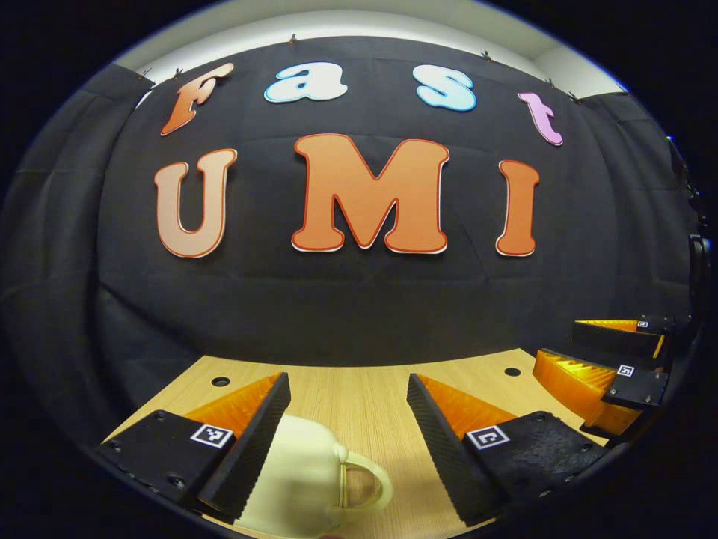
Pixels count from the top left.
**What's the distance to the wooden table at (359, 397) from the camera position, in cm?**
Approx. 52.3 cm

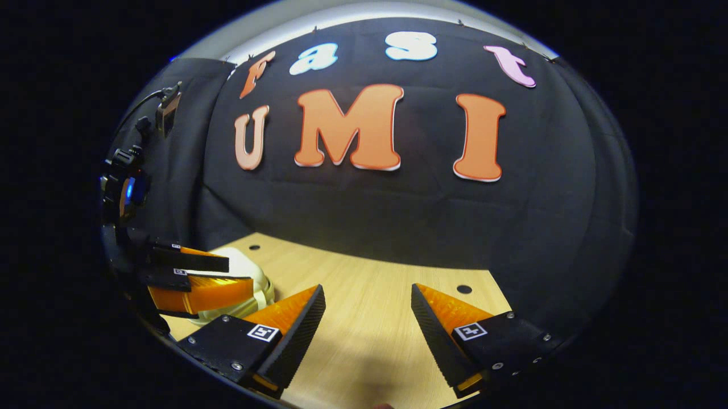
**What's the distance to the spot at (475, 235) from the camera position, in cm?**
Approx. 52.7 cm

